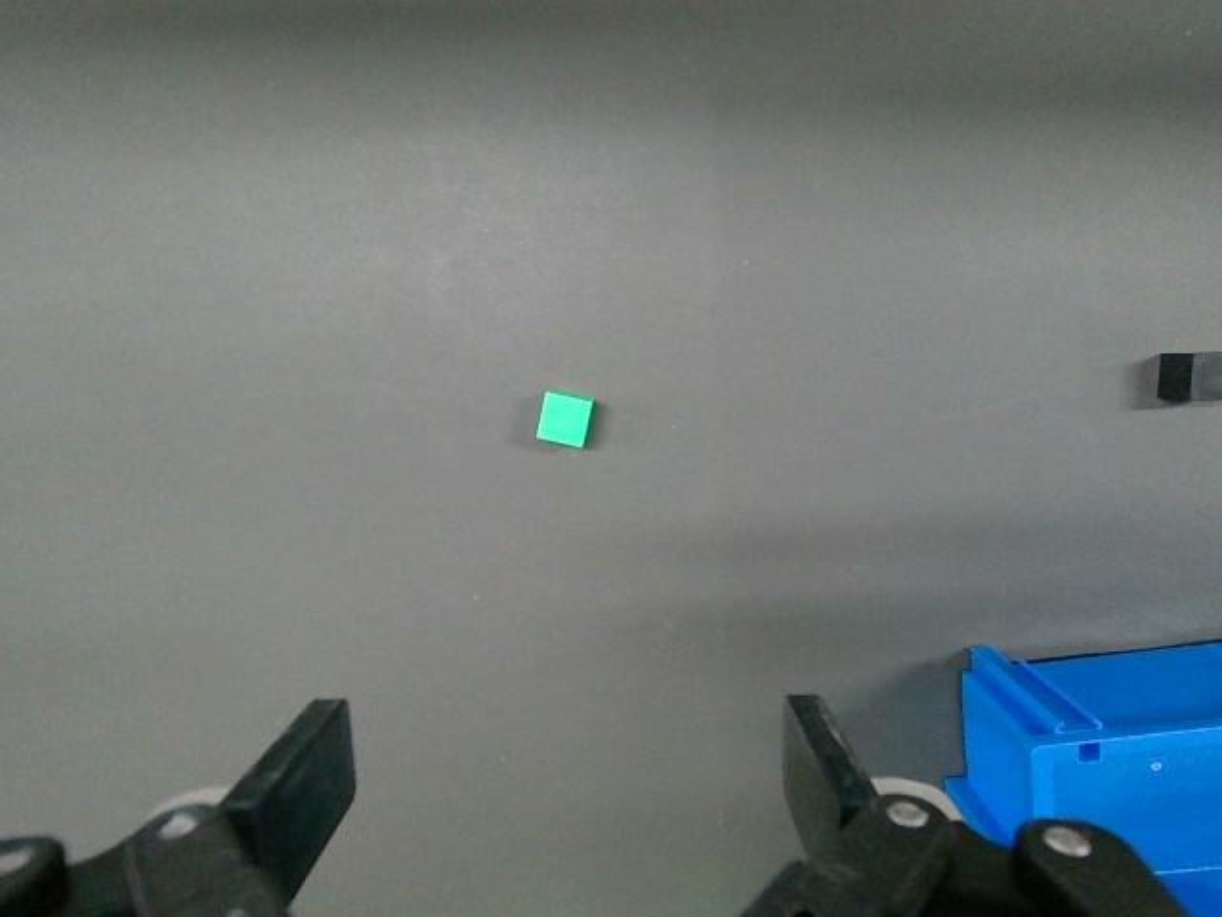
(1) Please work out how wide the green cube at (564,419) is. Answer in cm. Round it.
Solution: 4
(2) What distance separates the black cube at (1186,377) from the camera? Answer in cm. Round it.
Solution: 54
